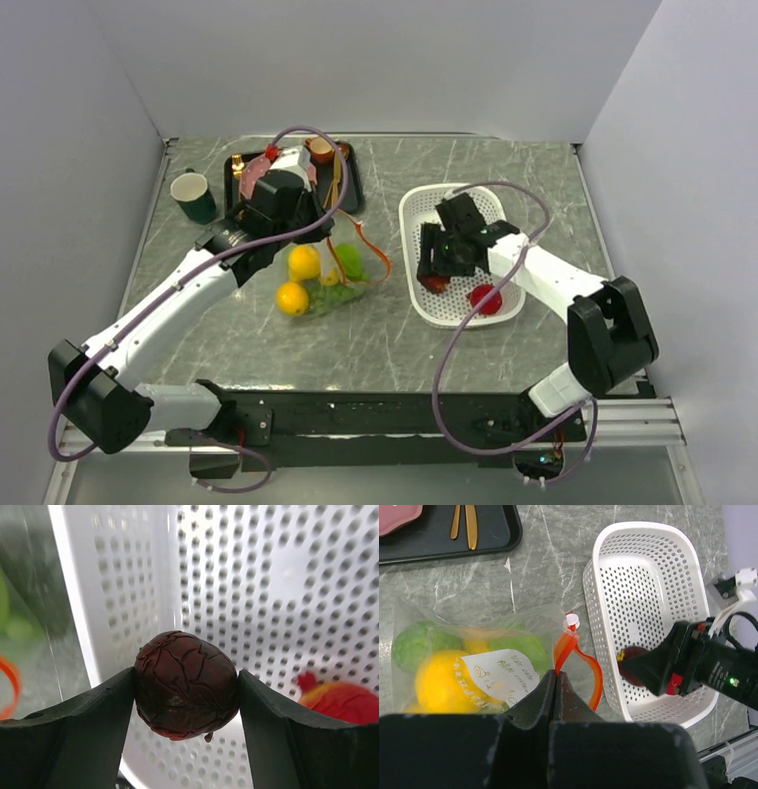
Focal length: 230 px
> How far is the white basket at (296, 594) laterally from where the fingertips are?
8.2 cm right
> At what distance from the camera does the white basket at (296, 594) appear?
roughly 17.5 cm
